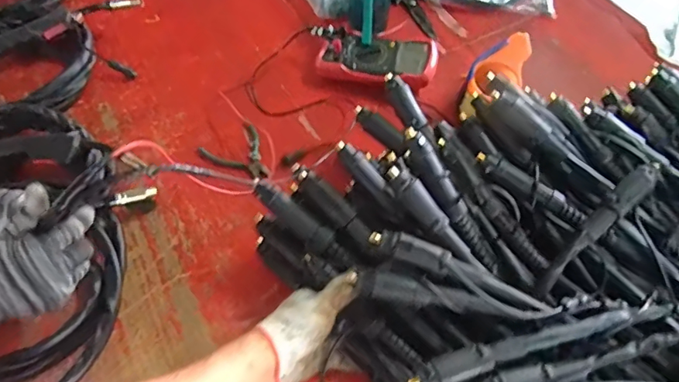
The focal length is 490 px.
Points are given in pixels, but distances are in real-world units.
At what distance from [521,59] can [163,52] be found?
63.2 centimetres

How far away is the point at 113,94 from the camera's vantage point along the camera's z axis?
2.786ft

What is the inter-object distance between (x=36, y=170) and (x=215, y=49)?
37.9 centimetres

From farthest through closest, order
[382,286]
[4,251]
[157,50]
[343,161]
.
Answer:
[157,50] → [343,161] → [382,286] → [4,251]

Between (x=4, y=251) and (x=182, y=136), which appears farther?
(x=182, y=136)

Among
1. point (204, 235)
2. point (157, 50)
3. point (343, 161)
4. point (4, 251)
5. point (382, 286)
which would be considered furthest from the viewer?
point (157, 50)

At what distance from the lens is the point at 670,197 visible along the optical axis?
0.65 m

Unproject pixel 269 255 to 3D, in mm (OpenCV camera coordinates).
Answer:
(-89, 82, 629)

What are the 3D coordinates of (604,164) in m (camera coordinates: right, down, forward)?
(0.369, -0.037, 0.680)

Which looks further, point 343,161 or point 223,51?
point 223,51

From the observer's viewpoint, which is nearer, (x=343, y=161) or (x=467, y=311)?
(x=467, y=311)

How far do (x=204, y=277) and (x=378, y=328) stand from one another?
263 mm

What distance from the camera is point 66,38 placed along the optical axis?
87.6cm

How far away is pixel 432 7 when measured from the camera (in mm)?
949

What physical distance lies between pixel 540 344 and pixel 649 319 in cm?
13.6

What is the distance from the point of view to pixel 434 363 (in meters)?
0.50

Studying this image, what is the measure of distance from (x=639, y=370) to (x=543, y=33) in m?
0.64

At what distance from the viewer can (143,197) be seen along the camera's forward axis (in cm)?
71.3

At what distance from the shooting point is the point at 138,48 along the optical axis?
0.91 m

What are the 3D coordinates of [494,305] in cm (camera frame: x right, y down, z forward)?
(16.8, 12.4, 52.8)

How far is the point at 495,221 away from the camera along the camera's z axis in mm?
608

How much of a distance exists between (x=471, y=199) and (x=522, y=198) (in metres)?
0.06

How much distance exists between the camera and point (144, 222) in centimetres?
71.2
